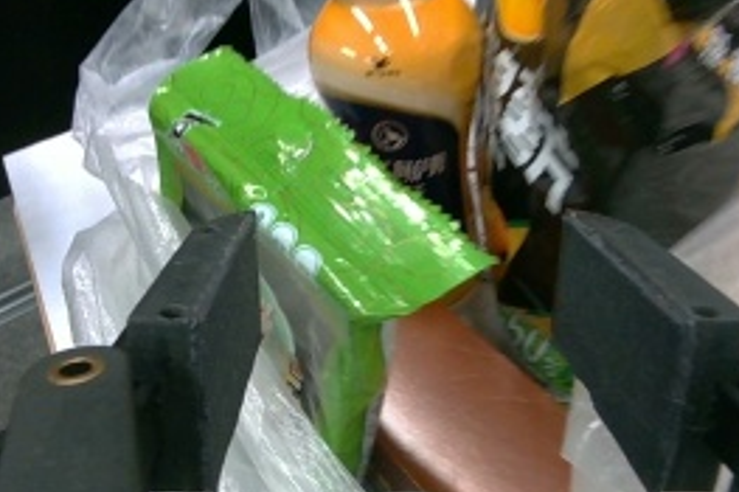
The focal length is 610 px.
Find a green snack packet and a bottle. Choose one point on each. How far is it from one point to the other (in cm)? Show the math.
Green snack packet: at (257, 153), depth ~ 15.6 cm
Bottle: at (394, 32), depth ~ 19.0 cm
Gap across the image ~ 5.5 cm
Depth gap = 19.0 - 15.6 = 3.4 cm
Total distance = sqrt(gap across the image**2 + depth gap**2) = sqrt(5.5**2 + 3.4**2) = 6.5 cm
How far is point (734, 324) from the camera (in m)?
0.068
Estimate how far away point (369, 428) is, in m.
0.154
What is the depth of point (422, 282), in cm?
12.0
